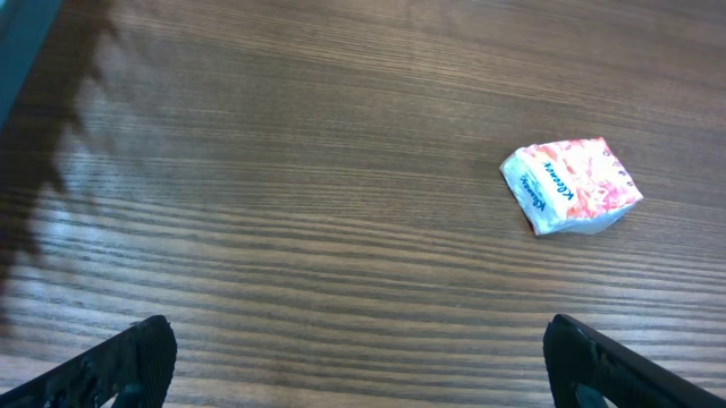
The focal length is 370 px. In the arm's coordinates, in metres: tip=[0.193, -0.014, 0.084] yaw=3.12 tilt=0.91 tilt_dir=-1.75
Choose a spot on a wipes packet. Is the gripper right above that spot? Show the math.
Wipes packet: at (571, 183)
Going straight down, the gripper lands at: (322, 354)
Offset right in the image ≈ 0.145 m
Offset up in the image ≈ 0.098 m
Image right, in the arm's axes = (cos(yaw), sin(yaw)) = (cos(3.12), sin(3.12)) = (-1.000, 0.022)
Image up, in the arm's axes = (-sin(yaw), cos(yaw)) = (-0.022, -1.000)
Move = offset right × image right + offset up × image up = 0.145 × (-1.000, 0.022) + 0.098 × (-0.022, -1.000) = (-0.147, -0.095) m
Goal = tip + move = (0.193, -0.014) + (-0.147, -0.095) = (0.046, -0.109) m
Length of the move = √((-0.147)² + (-0.095)²) = 0.175 m
Lined up (within 0.02 m)? 0.175 ≥ 0.02, so no
